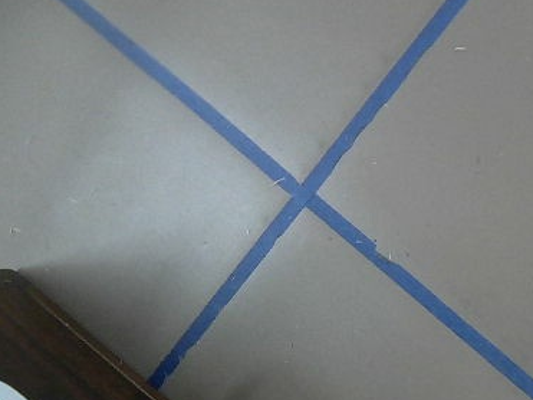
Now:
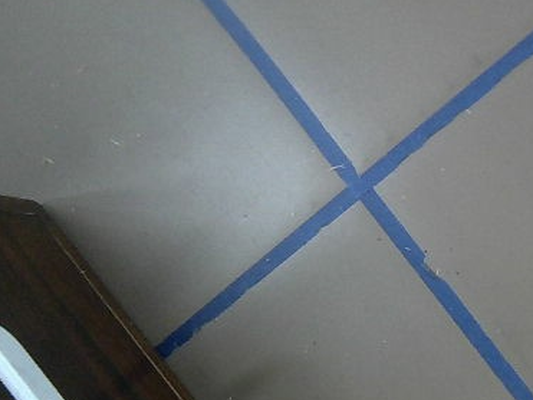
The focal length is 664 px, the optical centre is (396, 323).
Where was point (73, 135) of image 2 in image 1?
[34, 202]
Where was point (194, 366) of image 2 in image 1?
[187, 390]
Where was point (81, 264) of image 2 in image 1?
[64, 317]
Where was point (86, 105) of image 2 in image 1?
[40, 172]
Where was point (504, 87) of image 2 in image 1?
[414, 75]
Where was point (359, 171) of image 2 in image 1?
[300, 180]
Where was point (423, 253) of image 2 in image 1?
[373, 243]
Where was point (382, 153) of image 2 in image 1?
[317, 159]
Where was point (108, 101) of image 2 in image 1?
[59, 164]
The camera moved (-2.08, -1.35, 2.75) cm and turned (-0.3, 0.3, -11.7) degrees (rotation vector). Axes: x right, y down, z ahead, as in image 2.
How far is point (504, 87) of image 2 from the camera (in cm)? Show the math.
In image 1: (414, 75)
Lens distortion: small
Without the rotation = (414, 75) rotated by (0.3, -0.3, 11.7) degrees = (461, 80)
Parallax in x = 461 − 504 = -43 px
Pixels from centre = 461 − 396 = 65 px
Depth = (focal length × move right − pixels from centre × move ahead) ÷ parallax = (664 × (-2.08) − 65 × 2.75) ÷ (-43) = (-1381.12 − 178.75) ÷ (-43) = -1559.87 ÷ (-43) = 36.3 cm
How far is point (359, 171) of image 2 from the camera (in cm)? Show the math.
In image 1: (300, 180)
Lens distortion: small
Without the rotation = (300, 180) rotated by (0.3, -0.3, 11.7) degrees = (328, 159)
Parallax in x = 328 − 359 = -31 px
Pixels from centre = 328 − 396 = -68 px
Depth = (focal length × move right − pixels from centre × move ahead) ÷ parallax = (664 × (-2.08) − (-68) × 2.75) ÷ (-31) = (-1381.12 − (-187)) ÷ (-31) = -1194.12 ÷ (-31) = 38.5 cm
